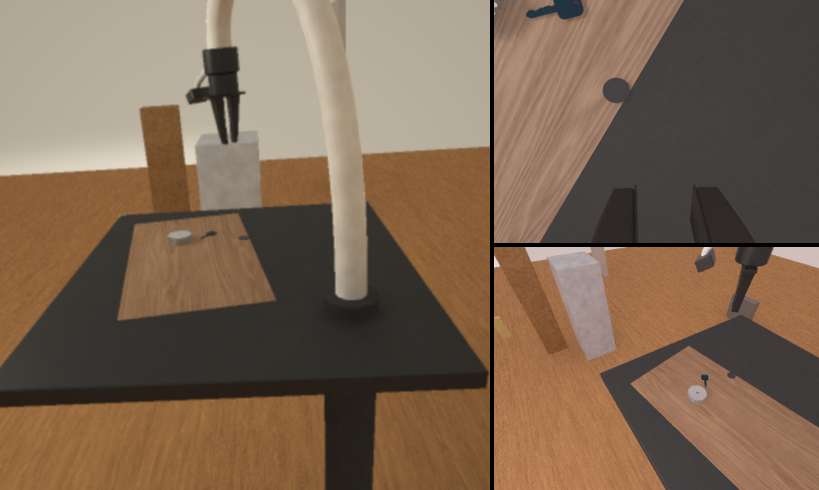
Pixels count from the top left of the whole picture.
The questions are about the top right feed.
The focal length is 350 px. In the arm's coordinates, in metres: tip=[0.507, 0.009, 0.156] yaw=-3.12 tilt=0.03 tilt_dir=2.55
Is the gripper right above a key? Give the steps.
Key: at (561, 6)
Going straight down, the gripper lands at: (637, 32)
Error right in the picture ~ -0.060 m
Error up in the picture ~ 0.023 m
Picture right, in the arm's axes = (cos(yaw), sin(yaw)) = (cos(-3.12), sin(-3.12)) = (-1.000, -0.022)
Picture up, in the arm's axes = (-sin(yaw), cos(yaw)) = (0.022, -1.000)
Move = error right * picture right + error up * picture up = -0.060 * (-1.000, -0.022) + 0.023 * (0.022, -1.000) = (0.061, -0.022) m
Goal = tip + move = (0.507, 0.009) + (0.061, -0.022) = (0.568, -0.013) m
Length of the move = sqrt(0.061**2 + (-0.022)**2) = 0.065 m
Lined up (within 0.02 m)? 0.065 >= 0.02, so no
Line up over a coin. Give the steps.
Coin: at (616, 90)
Going straight down, the gripper lands at: (637, 32)
Error right in the picture ~ -0.019 m
Error up in the picture ~ -0.053 m
Picture right, in the arm's axes = (cos(yaw), sin(yaw)) = (cos(-3.12), sin(-3.12)) = (-1.000, -0.022)
Picture up, in the arm's axes = (-sin(yaw), cos(yaw)) = (0.022, -1.000)
Move = error right * picture right + error up * picture up = -0.019 * (-1.000, -0.022) + (-0.053) * (0.022, -1.000) = (0.018, 0.053) m
Goal = tip + move = (0.507, 0.009) + (0.018, 0.053) = (0.525, 0.062) m
Length of the move = sqrt(0.018**2 + 0.053**2) = 0.056 m
Lined up to begin with (within 0.02 m)? 0.056 >= 0.02, so no
